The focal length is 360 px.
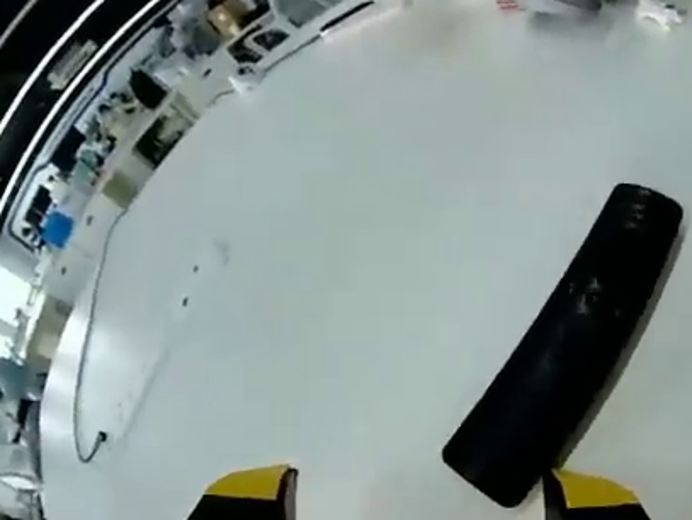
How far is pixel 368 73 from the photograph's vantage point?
0.361 metres

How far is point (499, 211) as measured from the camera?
177mm

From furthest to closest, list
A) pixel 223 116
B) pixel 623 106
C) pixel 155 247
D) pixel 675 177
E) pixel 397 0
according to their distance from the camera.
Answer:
pixel 223 116 → pixel 397 0 → pixel 155 247 → pixel 623 106 → pixel 675 177

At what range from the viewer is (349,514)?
13.9 centimetres

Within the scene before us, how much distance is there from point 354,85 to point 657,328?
1.168 ft

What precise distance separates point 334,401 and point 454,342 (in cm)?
7.0

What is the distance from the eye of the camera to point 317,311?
8.37 inches

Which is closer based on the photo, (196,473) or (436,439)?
(436,439)

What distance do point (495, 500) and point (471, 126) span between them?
22.2cm

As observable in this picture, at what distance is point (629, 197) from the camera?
0.125m

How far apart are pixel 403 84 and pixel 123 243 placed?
0.577 meters

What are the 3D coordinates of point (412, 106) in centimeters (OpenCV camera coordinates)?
(4.9, -12.9, 27.7)

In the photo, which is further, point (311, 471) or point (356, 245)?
point (356, 245)

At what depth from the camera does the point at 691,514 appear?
58 millimetres

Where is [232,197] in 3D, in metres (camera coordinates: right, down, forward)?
(-0.124, -0.066, 0.369)

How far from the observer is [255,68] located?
61.6 cm

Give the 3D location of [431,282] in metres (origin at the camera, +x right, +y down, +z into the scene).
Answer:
(0.043, 0.012, 0.178)

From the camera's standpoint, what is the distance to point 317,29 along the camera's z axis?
2.083 feet

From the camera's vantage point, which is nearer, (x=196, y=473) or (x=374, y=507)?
(x=374, y=507)

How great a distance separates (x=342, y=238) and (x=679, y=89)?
0.856 feet

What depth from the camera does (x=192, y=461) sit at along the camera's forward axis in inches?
8.45

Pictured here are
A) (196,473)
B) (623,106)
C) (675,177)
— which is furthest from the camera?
(196,473)

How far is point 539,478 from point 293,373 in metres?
0.142
